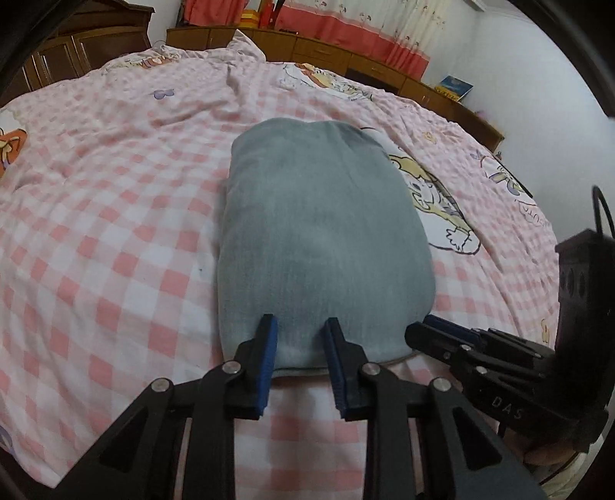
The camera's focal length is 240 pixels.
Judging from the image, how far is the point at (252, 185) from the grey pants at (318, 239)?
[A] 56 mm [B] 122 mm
[A] 56 mm
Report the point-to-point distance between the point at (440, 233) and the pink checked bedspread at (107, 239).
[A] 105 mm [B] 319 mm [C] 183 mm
[B] 319 mm
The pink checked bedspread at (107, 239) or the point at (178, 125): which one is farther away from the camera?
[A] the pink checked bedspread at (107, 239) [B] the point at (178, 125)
[B] the point at (178, 125)
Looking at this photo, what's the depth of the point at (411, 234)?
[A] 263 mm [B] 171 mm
[B] 171 mm
